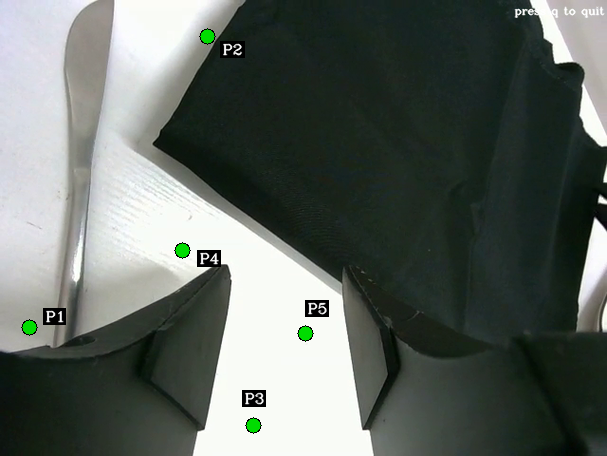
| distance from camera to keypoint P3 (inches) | 7.6 |
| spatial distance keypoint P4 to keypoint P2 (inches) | 4.2 |
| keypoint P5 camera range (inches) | 8.4 |
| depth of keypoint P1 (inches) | 5.5 |
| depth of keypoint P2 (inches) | 7.2 |
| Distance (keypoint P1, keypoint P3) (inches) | 4.5 |
